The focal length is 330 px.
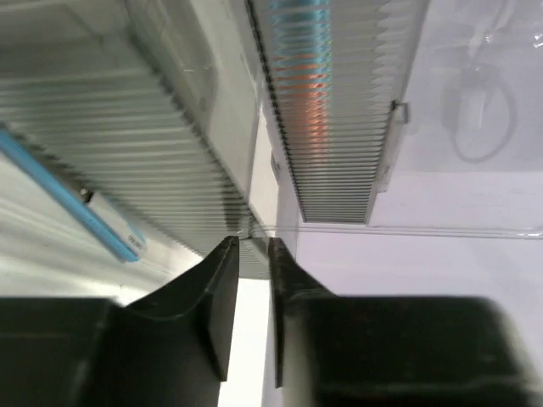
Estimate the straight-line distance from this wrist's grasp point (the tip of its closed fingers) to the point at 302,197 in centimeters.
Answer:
7.9

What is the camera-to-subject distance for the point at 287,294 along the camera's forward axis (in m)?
0.082

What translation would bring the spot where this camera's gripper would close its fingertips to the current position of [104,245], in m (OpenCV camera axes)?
(-0.092, 0.007, 0.051)

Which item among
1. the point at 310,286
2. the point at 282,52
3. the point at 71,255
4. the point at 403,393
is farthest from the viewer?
the point at 71,255

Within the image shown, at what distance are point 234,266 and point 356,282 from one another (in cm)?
67.2

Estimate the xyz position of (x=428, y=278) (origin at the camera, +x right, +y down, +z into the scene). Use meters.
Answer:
(0.347, 0.152, 0.700)

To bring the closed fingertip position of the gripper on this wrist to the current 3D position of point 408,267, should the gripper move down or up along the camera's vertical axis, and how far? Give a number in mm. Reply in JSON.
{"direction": "down", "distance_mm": 115}

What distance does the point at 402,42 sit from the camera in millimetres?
110

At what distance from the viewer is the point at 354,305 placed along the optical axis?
3.4cm

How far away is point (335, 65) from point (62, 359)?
123 millimetres

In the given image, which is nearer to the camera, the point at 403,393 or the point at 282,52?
the point at 403,393

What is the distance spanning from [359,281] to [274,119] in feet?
2.100

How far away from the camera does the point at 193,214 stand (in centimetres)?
16.8

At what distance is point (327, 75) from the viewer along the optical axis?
0.420 ft

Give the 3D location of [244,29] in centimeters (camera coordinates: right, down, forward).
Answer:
(-0.7, -6.1, 11.4)

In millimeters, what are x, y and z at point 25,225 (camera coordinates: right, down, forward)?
(-108, 9, 148)

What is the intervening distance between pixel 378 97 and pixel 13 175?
15.8cm

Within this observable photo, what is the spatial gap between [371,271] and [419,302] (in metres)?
0.740

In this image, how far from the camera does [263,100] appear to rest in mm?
143

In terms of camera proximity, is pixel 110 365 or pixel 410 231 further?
pixel 410 231

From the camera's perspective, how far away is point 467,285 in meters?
0.680

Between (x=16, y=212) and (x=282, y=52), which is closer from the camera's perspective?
(x=282, y=52)

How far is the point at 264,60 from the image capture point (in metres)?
0.125

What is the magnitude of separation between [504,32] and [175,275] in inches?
13.74

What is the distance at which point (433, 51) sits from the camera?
30.5 cm

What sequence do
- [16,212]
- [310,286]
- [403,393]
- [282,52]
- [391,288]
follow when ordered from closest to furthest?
[403,393] → [310,286] → [282,52] → [16,212] → [391,288]

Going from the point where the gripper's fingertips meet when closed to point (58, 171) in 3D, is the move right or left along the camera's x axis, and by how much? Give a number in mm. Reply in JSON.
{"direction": "left", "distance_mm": 94}
